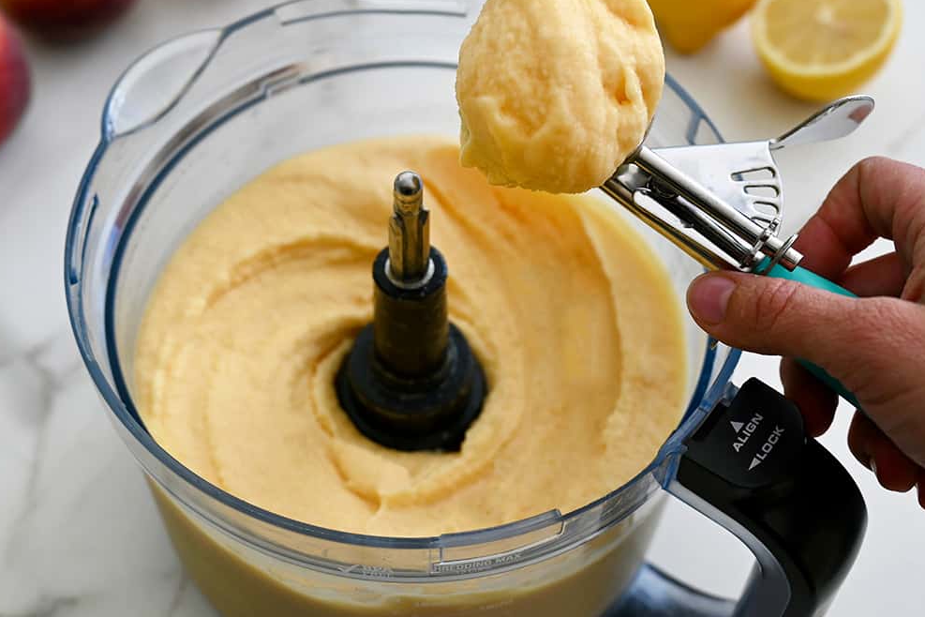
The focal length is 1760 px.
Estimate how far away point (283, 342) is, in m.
0.53
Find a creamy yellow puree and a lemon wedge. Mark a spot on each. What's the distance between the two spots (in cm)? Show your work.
Creamy yellow puree: at (317, 296), depth: about 54.9 cm
Lemon wedge: at (827, 26), depth: about 65.8 cm
Difference in the image plane: about 20.9 cm
Depth difference = 65.8 - 54.9 = 10.9 cm
Total distance = sqrt(difference in the image plane^2 + depth difference^2) = sqrt(20.9^2 + 10.9^2) = 23.6 cm
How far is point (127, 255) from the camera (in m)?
0.54
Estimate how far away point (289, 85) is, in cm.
59.2
